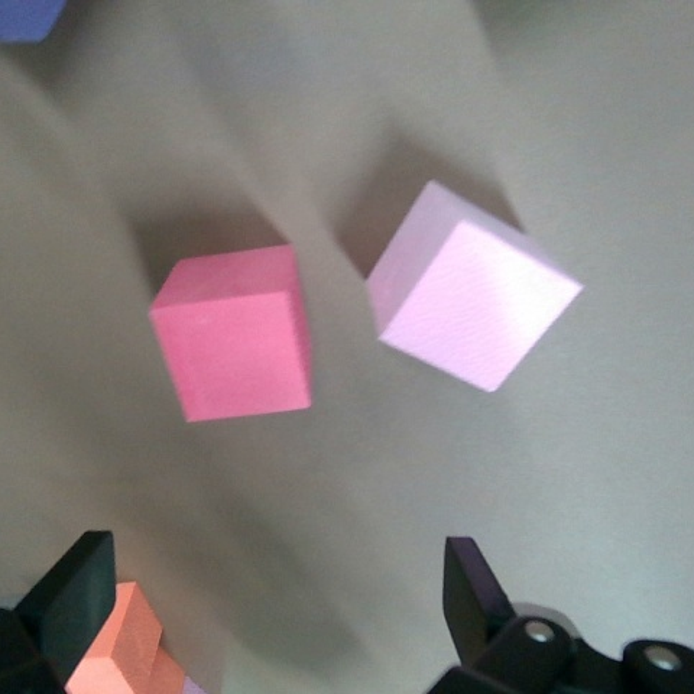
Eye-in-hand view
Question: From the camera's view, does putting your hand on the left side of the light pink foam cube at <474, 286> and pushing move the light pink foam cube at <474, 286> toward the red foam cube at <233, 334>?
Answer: No.

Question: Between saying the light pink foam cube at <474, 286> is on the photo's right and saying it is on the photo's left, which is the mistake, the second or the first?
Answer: The second.

